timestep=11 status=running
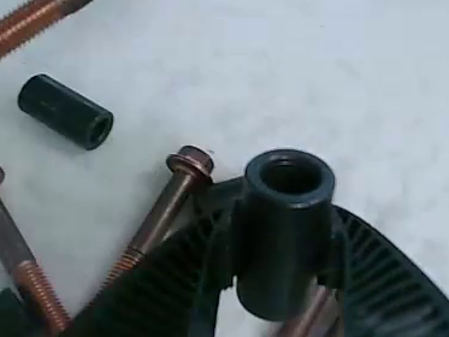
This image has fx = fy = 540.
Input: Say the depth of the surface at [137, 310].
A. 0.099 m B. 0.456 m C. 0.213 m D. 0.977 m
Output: A.
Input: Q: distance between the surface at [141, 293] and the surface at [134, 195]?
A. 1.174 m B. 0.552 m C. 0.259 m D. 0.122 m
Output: D.
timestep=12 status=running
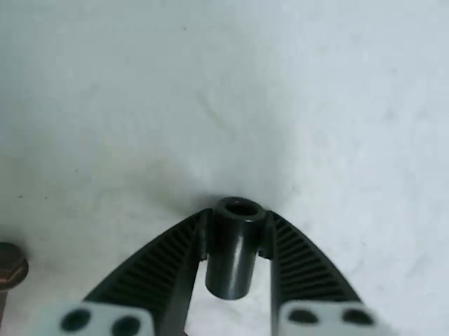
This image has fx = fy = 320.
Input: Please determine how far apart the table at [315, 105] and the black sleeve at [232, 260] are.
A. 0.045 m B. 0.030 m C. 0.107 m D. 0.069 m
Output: D.
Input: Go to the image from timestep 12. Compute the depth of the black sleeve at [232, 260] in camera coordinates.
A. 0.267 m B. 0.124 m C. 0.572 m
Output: B.
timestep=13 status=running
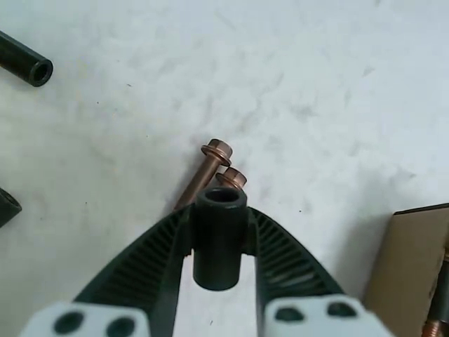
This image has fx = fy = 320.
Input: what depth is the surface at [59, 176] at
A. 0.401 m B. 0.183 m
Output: B.
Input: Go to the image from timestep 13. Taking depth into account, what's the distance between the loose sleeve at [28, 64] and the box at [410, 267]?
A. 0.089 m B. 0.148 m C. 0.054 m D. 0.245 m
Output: D.
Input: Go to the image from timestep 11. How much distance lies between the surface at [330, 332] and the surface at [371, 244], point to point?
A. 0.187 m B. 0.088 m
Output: B.
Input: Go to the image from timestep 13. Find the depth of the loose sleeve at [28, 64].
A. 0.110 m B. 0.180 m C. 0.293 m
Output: B.
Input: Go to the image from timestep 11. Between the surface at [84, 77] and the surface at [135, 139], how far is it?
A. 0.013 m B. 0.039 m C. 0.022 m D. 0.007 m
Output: B.
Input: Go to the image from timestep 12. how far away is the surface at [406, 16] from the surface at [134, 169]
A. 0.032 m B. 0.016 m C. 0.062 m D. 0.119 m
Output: D.
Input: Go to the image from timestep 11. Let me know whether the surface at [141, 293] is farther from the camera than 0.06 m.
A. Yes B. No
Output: A.
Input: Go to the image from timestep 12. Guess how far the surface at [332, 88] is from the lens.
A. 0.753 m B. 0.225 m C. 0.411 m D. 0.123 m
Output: D.
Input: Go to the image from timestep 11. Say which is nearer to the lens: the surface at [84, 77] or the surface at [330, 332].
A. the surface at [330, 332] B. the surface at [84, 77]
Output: A.
